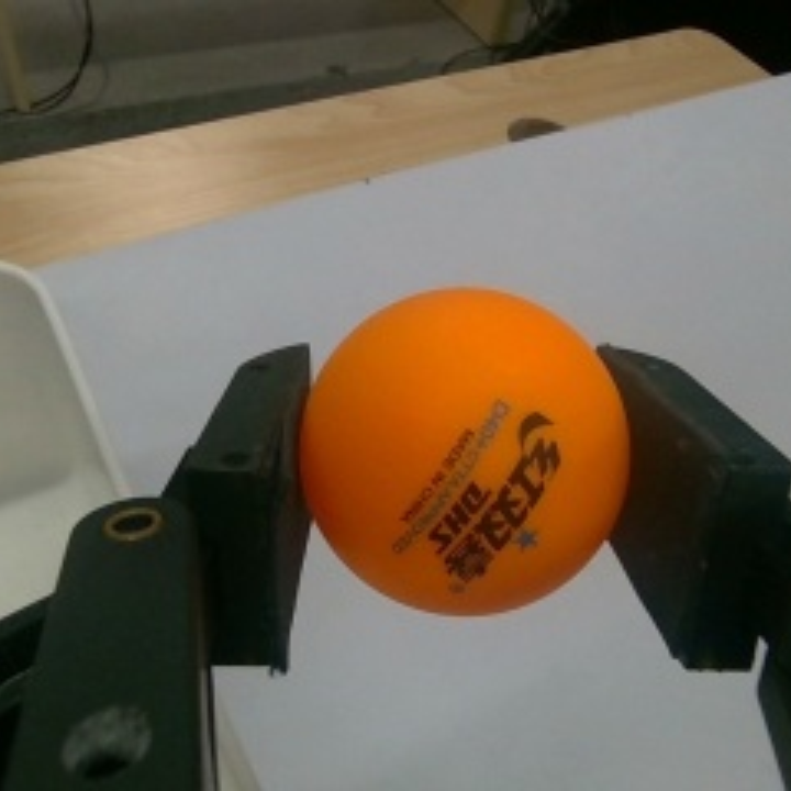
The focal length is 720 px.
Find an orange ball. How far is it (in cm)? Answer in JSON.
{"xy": [463, 423], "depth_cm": 8.2}
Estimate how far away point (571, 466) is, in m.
0.084
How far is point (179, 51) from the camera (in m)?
1.587
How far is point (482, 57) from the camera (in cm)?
179.4
